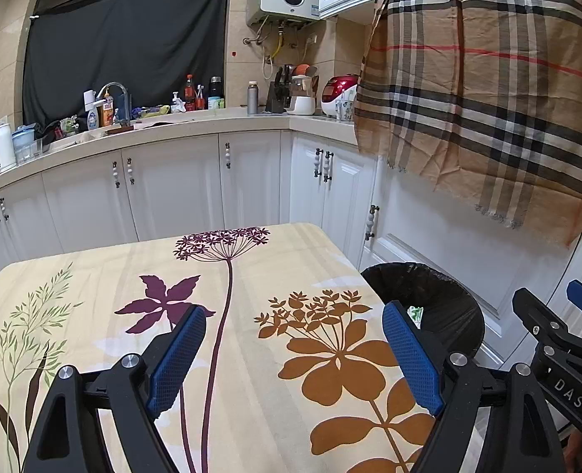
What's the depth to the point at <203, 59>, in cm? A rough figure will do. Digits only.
128
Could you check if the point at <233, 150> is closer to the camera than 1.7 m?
yes
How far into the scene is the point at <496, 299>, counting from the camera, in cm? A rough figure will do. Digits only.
42
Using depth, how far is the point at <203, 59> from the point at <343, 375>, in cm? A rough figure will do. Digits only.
176
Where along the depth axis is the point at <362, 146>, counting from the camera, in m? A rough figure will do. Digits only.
0.62
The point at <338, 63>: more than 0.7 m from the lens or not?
yes
